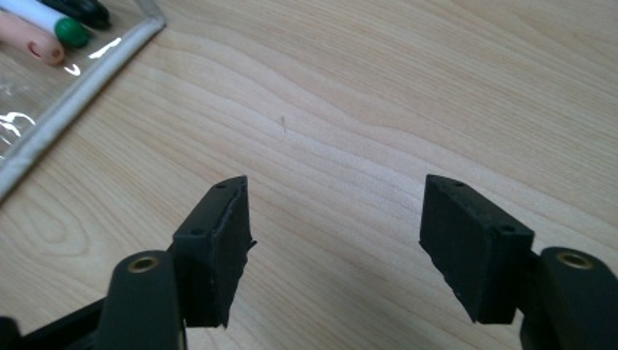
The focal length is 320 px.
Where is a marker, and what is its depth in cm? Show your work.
Position in the image: (22, 34)
Edge pixels: (23, 52), (35, 27)
Size in the image = sqrt((35 - 23)^2 + (52 - 27)^2) = 28 px
Physical size ≈ 1.6 cm
Depth = focal length * physical size / size in the image = 320 * 1.6 / 28 = 18.3 cm
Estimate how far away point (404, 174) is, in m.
0.148
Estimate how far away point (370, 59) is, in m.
0.178
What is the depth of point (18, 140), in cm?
16.4
